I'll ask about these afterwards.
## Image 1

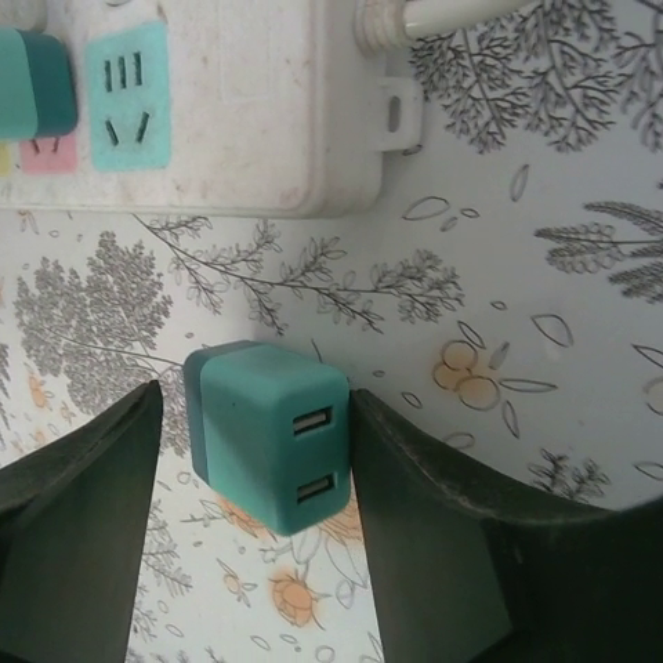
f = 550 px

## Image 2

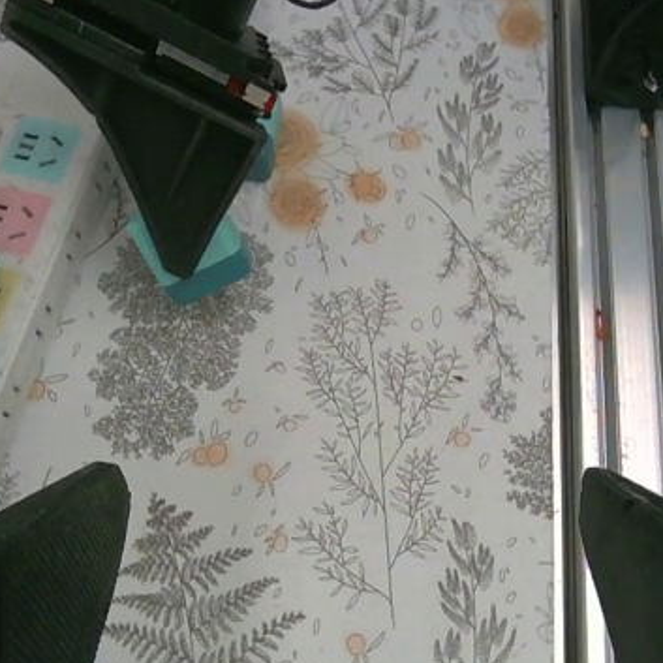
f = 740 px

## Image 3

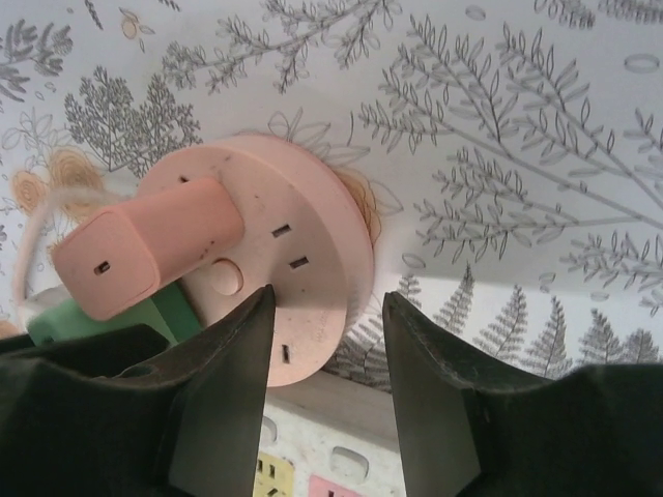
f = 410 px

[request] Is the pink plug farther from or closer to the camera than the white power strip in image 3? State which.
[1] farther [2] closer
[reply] 2
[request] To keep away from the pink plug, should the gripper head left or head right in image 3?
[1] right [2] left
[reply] 1
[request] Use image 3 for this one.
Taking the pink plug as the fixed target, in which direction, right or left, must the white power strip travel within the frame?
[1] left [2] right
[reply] 1
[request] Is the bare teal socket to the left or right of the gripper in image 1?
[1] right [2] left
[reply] 2
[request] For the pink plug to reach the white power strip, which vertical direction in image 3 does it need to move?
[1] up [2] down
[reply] 2
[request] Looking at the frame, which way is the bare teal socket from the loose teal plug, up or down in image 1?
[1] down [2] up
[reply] 2
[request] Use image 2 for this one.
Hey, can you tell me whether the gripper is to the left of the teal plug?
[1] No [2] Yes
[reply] 1
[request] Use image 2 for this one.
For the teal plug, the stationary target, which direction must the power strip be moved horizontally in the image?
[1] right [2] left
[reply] 1
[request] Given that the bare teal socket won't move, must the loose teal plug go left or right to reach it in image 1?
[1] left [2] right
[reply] 1
